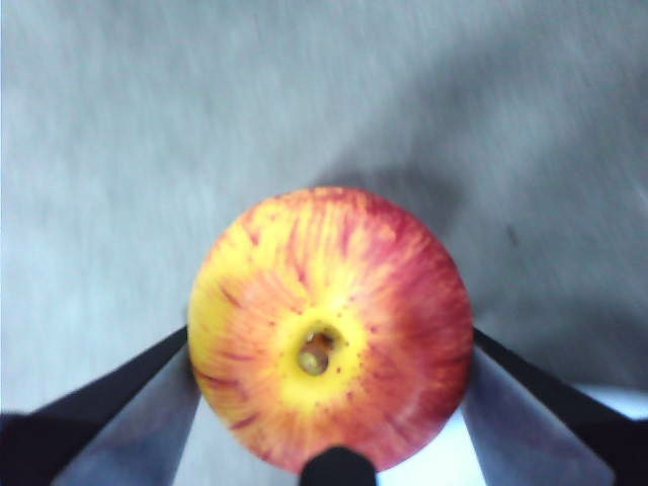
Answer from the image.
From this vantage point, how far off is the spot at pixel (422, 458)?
Maybe 0.16 metres.
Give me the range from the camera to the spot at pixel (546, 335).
Around 0.15 metres.
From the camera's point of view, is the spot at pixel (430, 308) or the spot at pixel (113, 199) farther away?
The spot at pixel (113, 199) is deeper.
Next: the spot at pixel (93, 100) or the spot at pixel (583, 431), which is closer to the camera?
The spot at pixel (583, 431) is nearer.
